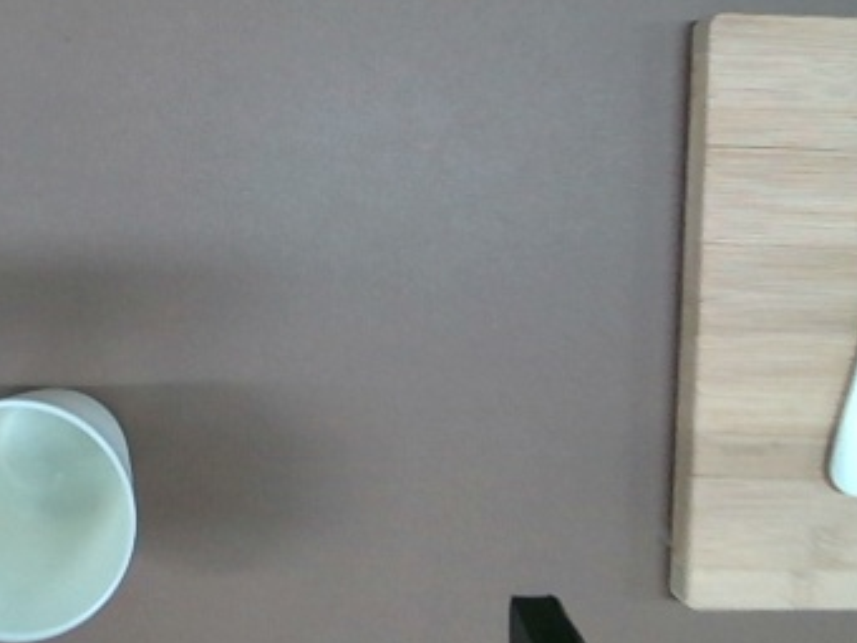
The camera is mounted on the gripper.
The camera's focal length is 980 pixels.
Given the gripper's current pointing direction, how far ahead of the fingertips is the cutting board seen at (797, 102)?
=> 226 millimetres
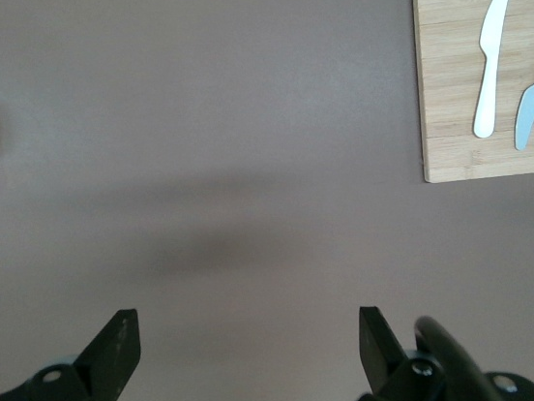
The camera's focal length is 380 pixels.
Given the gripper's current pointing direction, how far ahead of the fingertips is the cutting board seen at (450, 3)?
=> 288 millimetres
